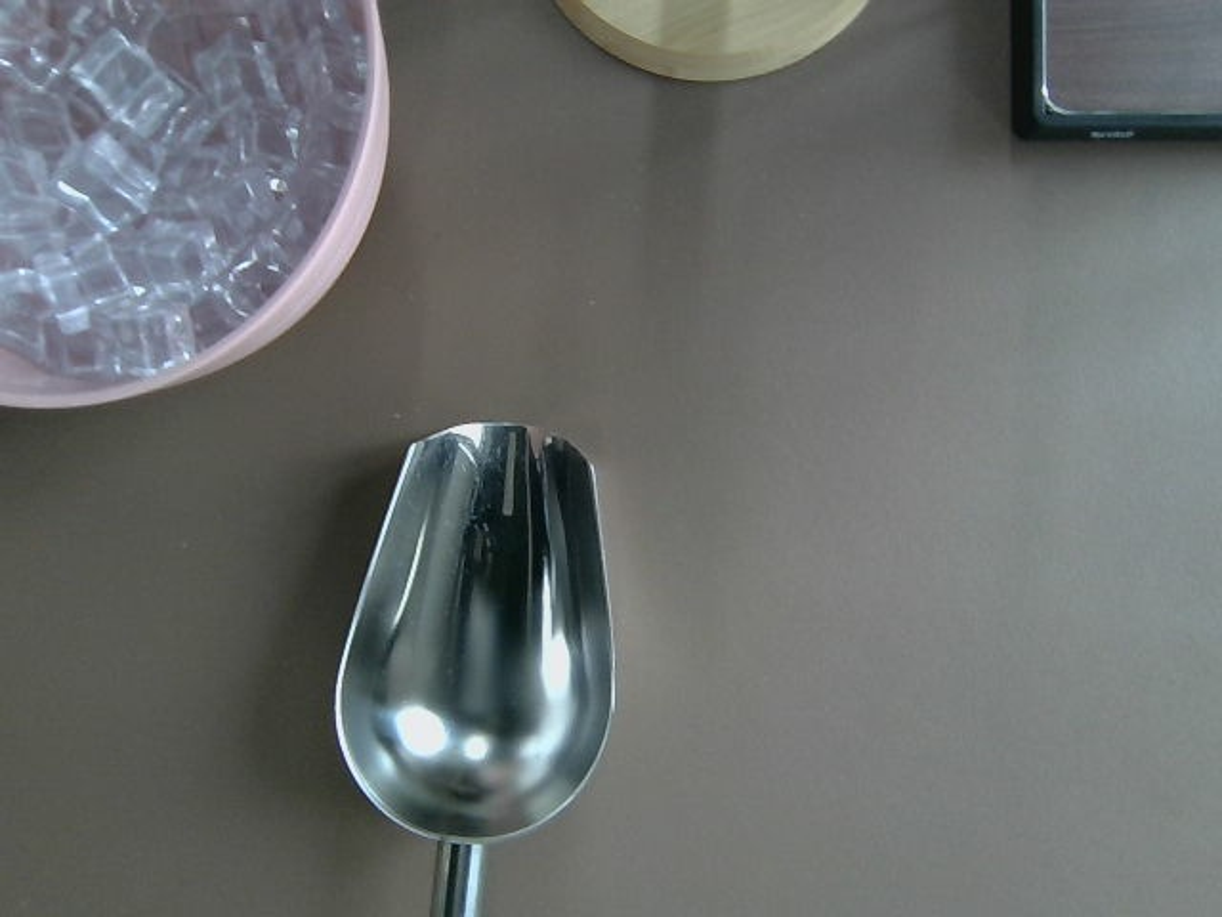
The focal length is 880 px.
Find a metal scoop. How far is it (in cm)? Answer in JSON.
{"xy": [478, 669], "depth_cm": 33.0}
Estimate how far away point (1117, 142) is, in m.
0.34
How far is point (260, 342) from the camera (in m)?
0.28
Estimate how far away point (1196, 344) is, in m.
0.34
